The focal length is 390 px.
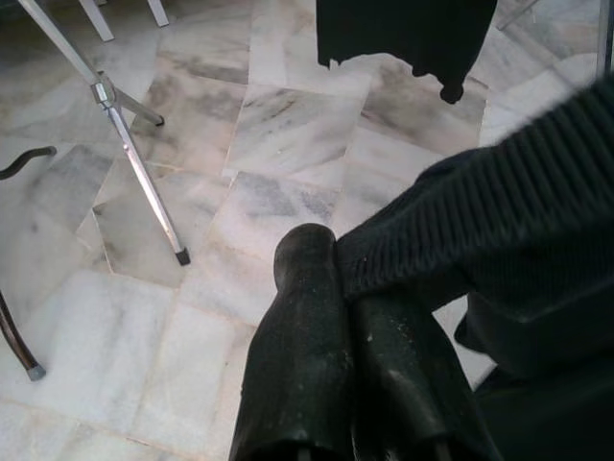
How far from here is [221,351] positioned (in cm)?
73.3

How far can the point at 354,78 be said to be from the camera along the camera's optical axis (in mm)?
1064

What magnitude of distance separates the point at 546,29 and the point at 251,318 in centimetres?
117.1

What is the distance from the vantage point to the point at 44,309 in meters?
0.789

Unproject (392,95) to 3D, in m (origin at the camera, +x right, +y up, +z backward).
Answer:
(0.226, 0.365, -1.021)

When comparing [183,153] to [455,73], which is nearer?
[455,73]

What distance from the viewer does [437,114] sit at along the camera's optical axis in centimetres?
97.9

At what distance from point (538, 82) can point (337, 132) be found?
1.838ft

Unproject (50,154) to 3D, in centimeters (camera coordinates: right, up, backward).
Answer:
(-66.0, 20.2, -97.9)

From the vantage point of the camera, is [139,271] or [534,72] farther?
[534,72]

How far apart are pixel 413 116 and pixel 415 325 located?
1001 millimetres

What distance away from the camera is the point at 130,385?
28.05 inches

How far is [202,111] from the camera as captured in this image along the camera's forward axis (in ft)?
3.407

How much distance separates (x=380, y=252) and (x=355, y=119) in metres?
0.970

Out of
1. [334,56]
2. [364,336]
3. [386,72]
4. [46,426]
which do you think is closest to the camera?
[364,336]

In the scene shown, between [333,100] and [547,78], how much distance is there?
574 millimetres

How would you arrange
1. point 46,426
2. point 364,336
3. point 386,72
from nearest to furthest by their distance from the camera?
point 364,336 → point 46,426 → point 386,72

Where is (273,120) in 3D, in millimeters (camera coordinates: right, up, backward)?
(-88, 292, -1003)

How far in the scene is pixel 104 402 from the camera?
70.1 cm

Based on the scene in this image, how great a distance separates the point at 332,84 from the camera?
41.64 inches

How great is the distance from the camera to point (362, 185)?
89.0 centimetres

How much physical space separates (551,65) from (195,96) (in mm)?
982

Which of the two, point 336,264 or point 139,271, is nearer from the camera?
point 336,264
